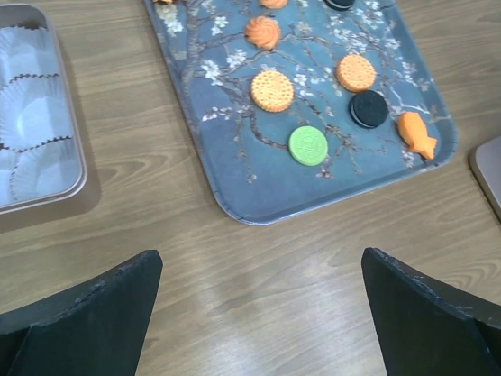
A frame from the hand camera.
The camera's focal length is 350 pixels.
In a horizontally flipped, selfie-style version of this photo, is the orange fish cookie at pixel <412, 127> on the left or right?

Left

To approach the orange fish cookie at pixel <412, 127> from the side facing the green disc cookie at pixel <308, 142>, do I come in from the left or right, in the camera view?

Left

